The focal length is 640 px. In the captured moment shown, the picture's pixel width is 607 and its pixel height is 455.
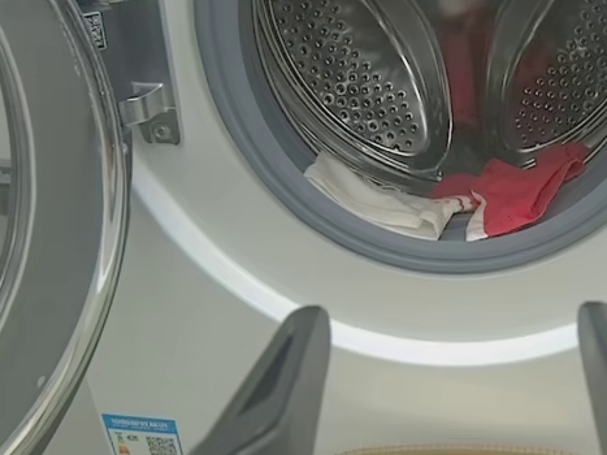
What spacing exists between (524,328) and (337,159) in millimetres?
188

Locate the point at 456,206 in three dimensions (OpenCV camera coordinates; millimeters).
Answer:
(111, -16, 450)

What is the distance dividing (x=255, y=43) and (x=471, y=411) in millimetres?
310

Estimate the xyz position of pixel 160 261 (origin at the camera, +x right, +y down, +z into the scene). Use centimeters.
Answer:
(-9.5, 2.4, 46.7)

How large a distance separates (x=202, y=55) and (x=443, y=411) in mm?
309

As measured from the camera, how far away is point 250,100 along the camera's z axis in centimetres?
41.3

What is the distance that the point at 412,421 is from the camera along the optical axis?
496 mm

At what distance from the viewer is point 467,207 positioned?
0.45 m

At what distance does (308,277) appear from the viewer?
1.537 feet

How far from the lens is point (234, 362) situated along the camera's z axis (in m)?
0.50

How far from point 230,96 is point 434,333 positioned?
22.0 cm

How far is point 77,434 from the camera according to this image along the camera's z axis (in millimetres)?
590

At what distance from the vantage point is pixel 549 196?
41.6 cm

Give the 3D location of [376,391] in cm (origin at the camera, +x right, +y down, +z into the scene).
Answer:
(5.7, 12.7, 48.7)

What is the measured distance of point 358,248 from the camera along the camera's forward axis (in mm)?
447

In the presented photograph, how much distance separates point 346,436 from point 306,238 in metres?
0.17

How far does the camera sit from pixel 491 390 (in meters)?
0.46
